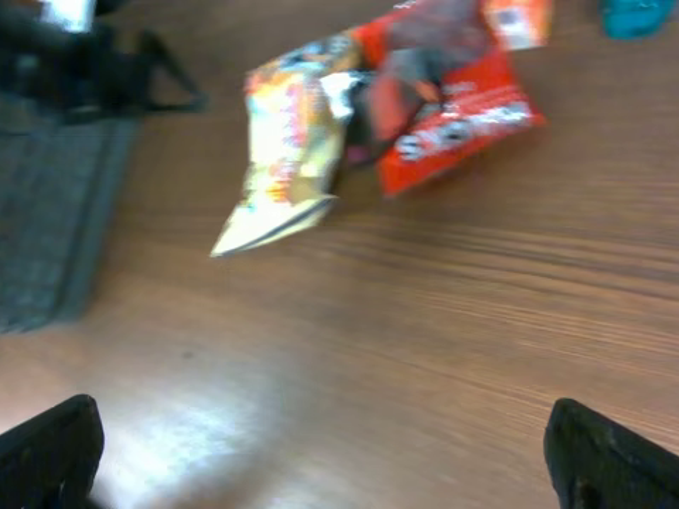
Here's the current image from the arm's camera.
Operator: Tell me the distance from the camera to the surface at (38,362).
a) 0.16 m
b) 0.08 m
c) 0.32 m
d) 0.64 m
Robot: d)
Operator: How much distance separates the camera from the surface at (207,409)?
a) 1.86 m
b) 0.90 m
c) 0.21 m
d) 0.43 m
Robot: d)
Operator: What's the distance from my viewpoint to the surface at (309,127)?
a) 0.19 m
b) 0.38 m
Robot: b)
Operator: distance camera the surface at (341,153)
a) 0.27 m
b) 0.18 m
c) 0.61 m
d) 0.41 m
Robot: d)
